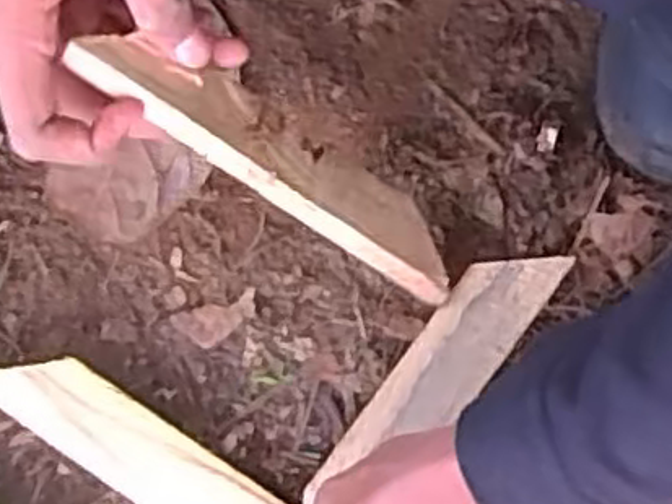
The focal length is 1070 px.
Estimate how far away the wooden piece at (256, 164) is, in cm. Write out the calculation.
Edges: (80, 36), (449, 282)
Real size: about 16.8 cm
Apparent size = sqrt((449 - 80)^2 + (282 - 36)^2) = 443 px
Distance from the camera = focal length * real size / apparent size = 1070 * 16.8 / 443 = 40.6 cm
